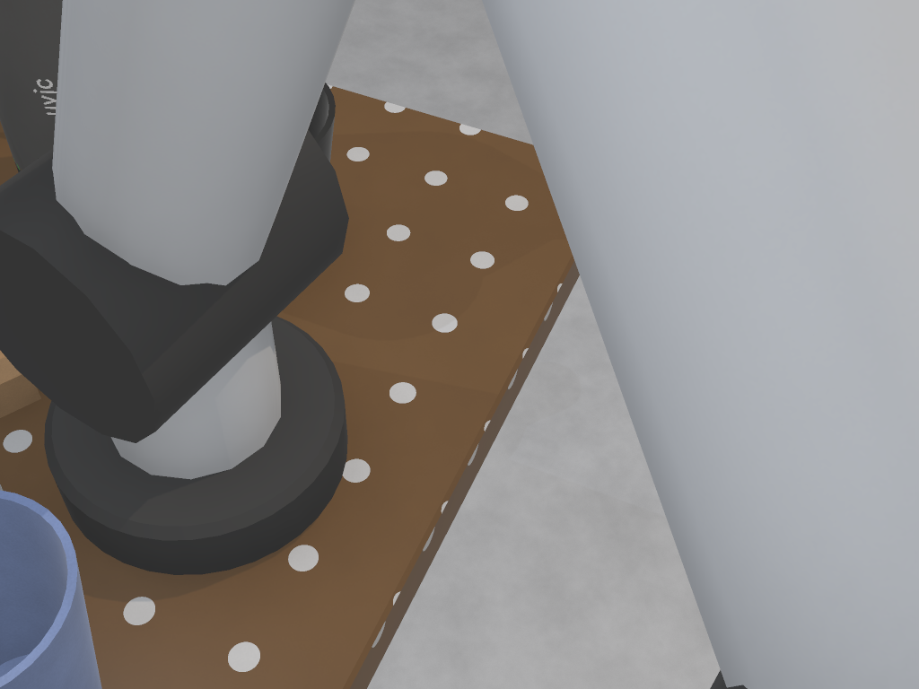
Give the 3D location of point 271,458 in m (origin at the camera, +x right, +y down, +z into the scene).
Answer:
(-0.077, 0.047, 0.470)

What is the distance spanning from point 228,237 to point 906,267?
9.91 inches

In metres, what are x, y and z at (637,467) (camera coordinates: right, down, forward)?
(0.212, 0.147, 1.359)

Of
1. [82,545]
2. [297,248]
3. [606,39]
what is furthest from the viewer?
[82,545]

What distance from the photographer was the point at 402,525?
491 mm

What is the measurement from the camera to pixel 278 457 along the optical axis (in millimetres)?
470

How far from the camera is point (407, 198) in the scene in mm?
627

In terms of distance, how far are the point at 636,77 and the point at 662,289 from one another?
28 millimetres

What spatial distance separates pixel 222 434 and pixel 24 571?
87 millimetres

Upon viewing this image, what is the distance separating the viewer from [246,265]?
384 millimetres

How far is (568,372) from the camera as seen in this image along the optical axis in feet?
4.765

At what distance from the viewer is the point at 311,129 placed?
56.0 cm

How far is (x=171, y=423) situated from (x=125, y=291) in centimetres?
9.2

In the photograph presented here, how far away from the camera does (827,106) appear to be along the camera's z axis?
5.23 inches

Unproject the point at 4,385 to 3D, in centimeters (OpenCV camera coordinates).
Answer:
(-20.3, 1.8, 51.1)

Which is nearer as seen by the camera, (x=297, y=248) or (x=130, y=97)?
(x=130, y=97)

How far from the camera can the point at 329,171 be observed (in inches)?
16.18

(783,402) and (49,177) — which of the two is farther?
(49,177)

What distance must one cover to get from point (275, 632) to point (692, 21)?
0.371 metres

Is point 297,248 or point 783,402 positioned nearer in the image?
point 783,402

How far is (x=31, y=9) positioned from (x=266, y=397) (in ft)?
0.639

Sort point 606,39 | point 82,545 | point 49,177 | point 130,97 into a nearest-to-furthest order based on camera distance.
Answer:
point 606,39 < point 130,97 < point 49,177 < point 82,545

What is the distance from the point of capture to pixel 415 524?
1.613ft
